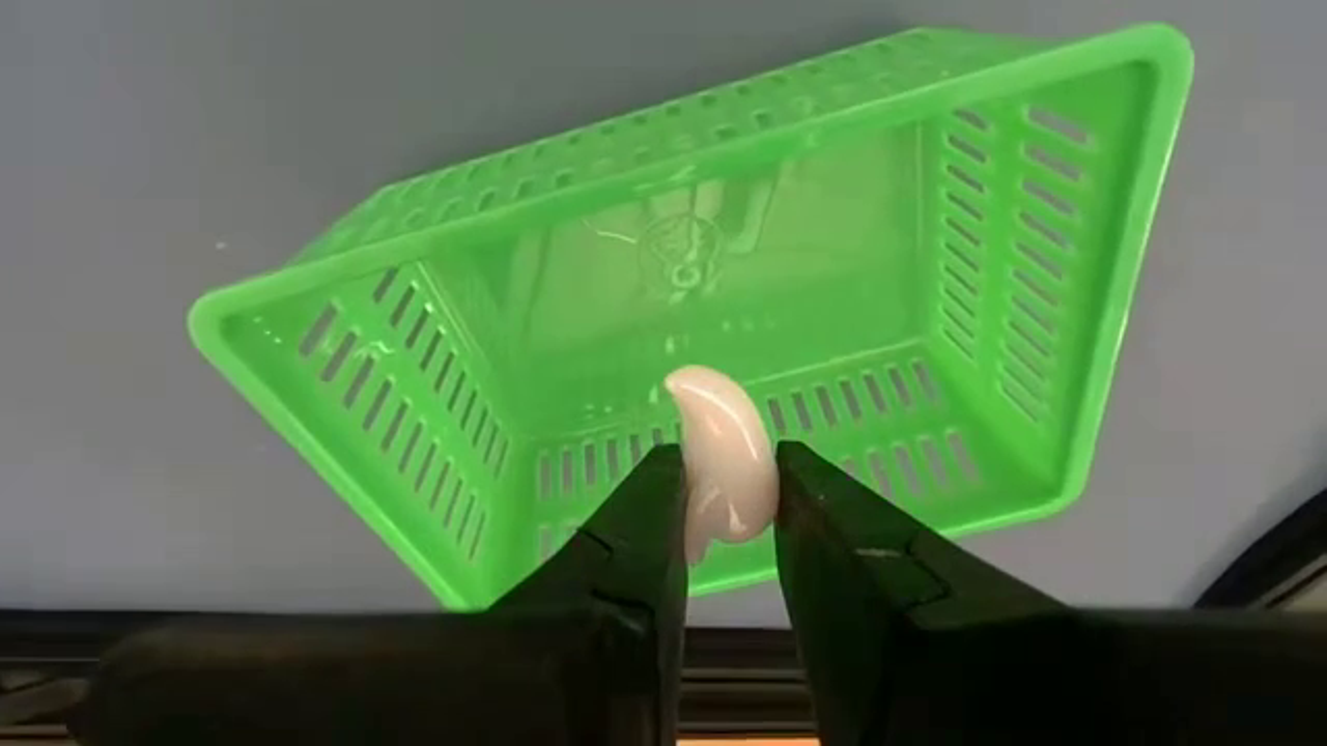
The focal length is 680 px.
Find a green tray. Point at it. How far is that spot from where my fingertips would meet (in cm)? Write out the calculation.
Where the fingertips would meet: at (725, 490), depth: about 10.9 cm
Green tray: at (844, 228), depth: about 16.2 cm
Forward = object depth - fingertip depth = 16.2 - 10.9 = 5.3 cm
Right of the fingertips: about 3.4 cm
Down from the fingertips: about -5.4 cm
Total distance = sqrt(forward^2 + right^2 + down^2) = sqrt(5.3^2 + 3.4^2 + (-5.4)^2) = 8.3 cm
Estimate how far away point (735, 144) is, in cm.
9.3
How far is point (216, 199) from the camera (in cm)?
14.7
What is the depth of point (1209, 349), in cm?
20.5
